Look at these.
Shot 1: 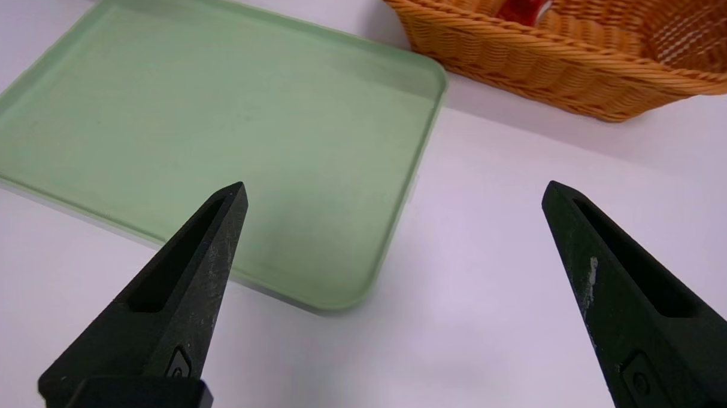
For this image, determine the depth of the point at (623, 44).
41.0cm
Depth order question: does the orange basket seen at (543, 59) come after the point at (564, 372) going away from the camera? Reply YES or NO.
YES
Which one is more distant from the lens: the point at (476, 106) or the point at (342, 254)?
the point at (476, 106)
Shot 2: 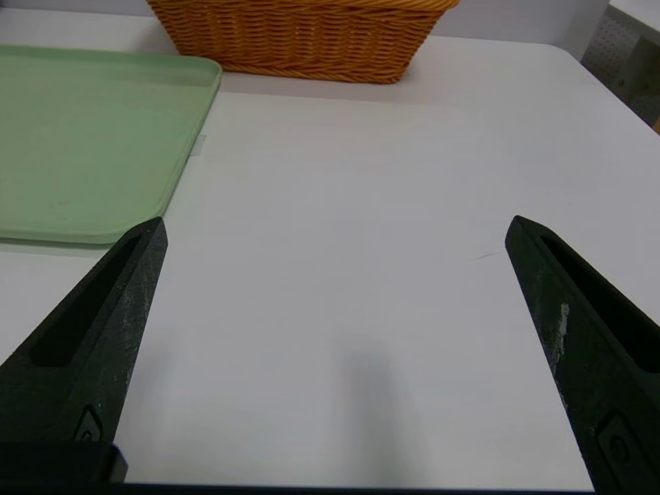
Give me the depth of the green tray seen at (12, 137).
31.7cm
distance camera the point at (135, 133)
33.5cm
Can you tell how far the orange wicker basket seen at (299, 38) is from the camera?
40.5cm
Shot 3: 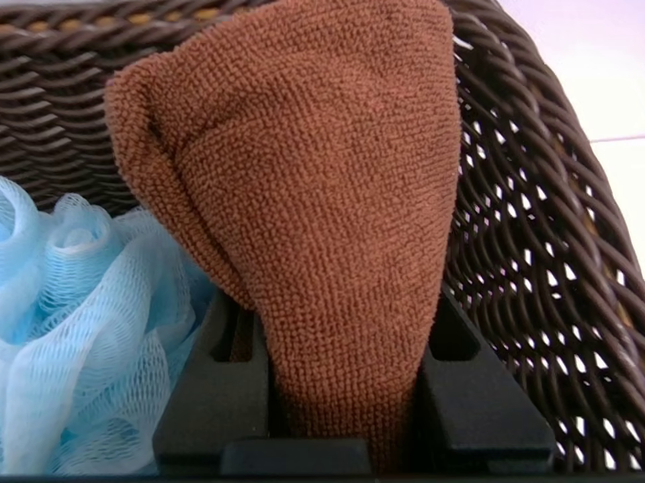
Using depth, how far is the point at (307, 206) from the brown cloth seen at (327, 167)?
0.7cm
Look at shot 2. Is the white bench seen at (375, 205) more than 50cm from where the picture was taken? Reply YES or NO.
NO
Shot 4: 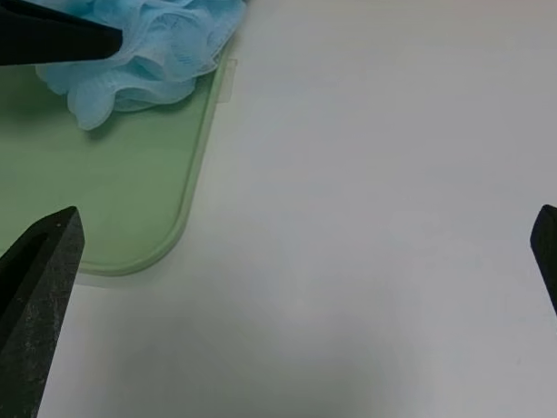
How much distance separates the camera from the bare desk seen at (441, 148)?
29.8cm
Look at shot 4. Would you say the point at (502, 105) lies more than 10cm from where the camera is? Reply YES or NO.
YES
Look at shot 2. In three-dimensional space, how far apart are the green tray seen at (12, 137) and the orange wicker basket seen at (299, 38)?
25.3cm
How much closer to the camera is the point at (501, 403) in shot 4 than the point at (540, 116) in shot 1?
13.6cm
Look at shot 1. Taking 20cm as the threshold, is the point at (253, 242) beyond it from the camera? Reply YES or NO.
YES
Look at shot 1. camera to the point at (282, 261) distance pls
29.9cm
